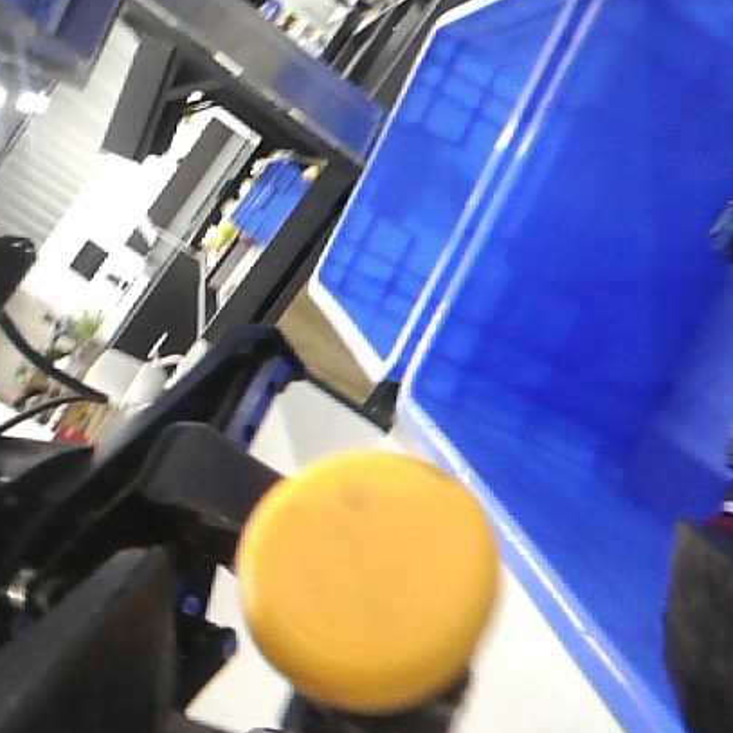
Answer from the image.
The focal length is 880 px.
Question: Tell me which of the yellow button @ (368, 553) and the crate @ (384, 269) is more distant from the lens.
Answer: The crate, it's more distant.

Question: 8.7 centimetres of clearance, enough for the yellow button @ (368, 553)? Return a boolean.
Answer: true

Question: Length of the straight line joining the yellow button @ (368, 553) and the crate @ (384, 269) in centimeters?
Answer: Just about 89.1 centimetres.

